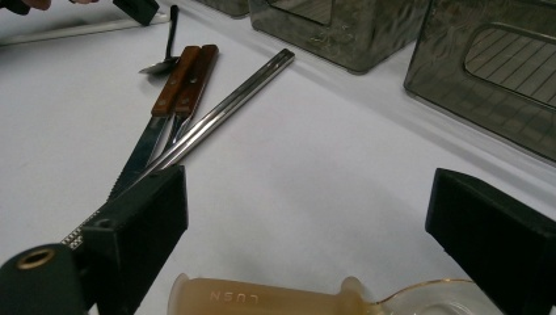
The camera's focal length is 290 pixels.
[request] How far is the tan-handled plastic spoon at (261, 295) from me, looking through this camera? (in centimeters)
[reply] about 11 cm
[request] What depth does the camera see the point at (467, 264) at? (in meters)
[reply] about 0.08 m
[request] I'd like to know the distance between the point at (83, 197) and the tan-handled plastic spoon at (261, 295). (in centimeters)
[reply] about 13 cm
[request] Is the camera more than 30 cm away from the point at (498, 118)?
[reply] no
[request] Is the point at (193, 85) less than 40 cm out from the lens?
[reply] yes
